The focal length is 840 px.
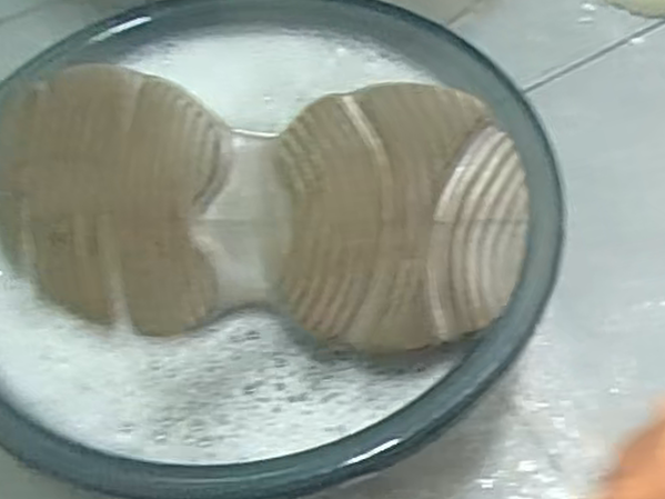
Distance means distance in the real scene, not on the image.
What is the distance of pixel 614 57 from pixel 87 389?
0.455 m

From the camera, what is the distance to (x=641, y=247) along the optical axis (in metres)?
0.525

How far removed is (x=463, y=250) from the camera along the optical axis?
1.199ft

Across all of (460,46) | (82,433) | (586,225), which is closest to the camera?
(82,433)

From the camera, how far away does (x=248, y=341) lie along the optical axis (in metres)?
0.395

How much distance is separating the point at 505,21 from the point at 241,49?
24.4cm

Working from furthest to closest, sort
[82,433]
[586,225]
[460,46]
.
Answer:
[586,225] → [460,46] → [82,433]

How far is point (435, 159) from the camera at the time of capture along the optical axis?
36.5 cm

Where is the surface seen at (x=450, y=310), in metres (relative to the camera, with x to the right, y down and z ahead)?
(0.051, 0.027, 0.366)

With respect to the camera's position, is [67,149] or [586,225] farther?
[586,225]

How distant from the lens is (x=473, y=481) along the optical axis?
0.442 m

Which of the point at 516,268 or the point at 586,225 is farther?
the point at 586,225

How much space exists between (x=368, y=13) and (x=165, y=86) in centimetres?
15.9

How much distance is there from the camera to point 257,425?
1.215ft

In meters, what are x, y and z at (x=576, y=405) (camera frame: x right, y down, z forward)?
(0.137, 0.087, 0.465)

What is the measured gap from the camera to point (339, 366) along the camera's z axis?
38.6cm

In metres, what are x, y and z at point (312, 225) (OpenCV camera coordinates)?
(-0.009, -0.011, 0.372)

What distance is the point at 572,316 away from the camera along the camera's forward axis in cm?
49.9

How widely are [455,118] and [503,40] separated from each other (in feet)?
0.991

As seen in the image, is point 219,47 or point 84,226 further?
point 219,47

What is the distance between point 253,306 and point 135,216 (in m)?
0.069

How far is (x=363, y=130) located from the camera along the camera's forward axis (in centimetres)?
37.0

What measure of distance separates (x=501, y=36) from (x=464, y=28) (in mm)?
35
